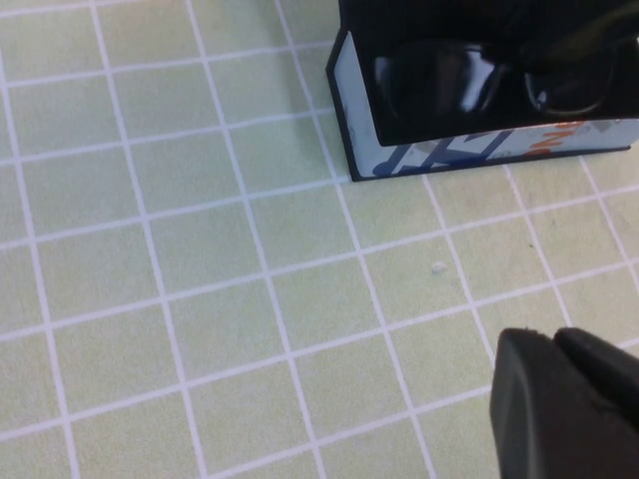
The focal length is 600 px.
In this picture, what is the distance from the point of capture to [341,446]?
0.263 metres

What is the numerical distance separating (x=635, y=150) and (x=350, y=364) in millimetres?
211

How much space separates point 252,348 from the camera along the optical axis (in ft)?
0.884

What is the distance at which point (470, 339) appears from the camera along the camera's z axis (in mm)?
290

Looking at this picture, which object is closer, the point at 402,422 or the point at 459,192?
the point at 402,422

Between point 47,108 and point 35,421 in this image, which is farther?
point 47,108

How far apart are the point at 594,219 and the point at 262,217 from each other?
0.586 feet

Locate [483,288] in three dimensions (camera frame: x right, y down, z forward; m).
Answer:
(0.083, 0.020, 0.300)

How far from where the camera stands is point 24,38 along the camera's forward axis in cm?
29.8

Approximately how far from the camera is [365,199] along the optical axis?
0.998 feet

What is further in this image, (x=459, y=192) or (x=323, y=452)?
(x=459, y=192)

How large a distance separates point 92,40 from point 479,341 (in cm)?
24.3

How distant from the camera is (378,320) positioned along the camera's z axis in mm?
285

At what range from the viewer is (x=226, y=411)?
25.9cm

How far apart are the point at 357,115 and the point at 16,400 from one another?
197mm

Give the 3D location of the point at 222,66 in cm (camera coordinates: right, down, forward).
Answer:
(-4.9, -9.5, 31.4)

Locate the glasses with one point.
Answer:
(494, 86)

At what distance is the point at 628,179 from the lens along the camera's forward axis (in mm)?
339
